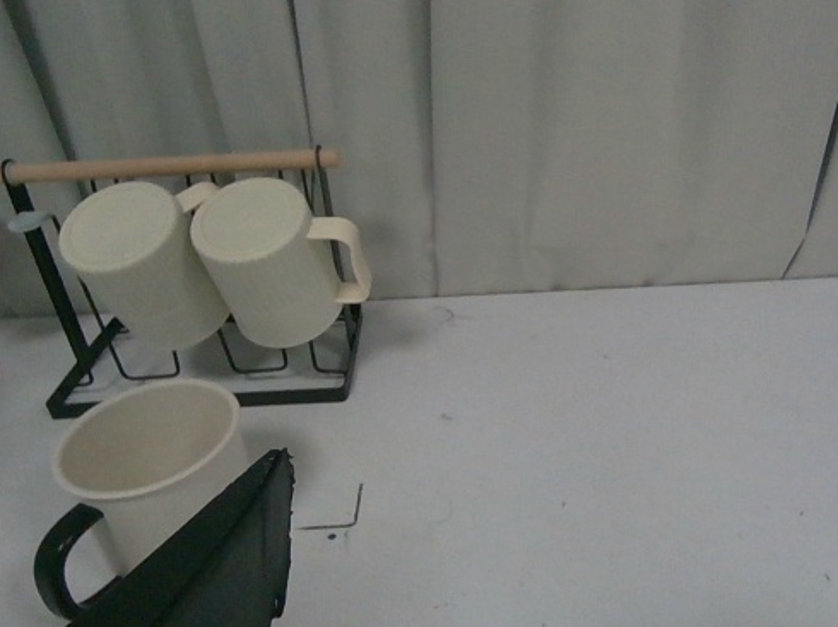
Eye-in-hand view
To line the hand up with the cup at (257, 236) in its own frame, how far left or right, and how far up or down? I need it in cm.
15.2 centimetres left, then 10.7 centimetres down.
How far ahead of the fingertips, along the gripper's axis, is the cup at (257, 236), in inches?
12.2 inches.
